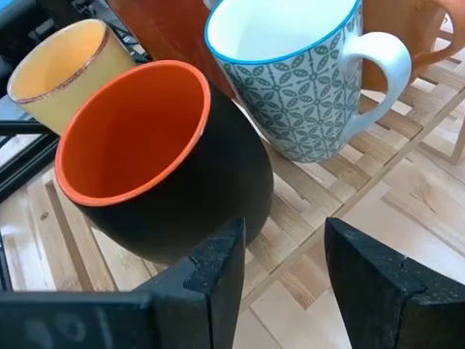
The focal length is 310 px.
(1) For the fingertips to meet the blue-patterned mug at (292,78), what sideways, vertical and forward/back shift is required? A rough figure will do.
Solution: 7 millimetres to the right, 47 millimetres up and 67 millimetres forward to get there.
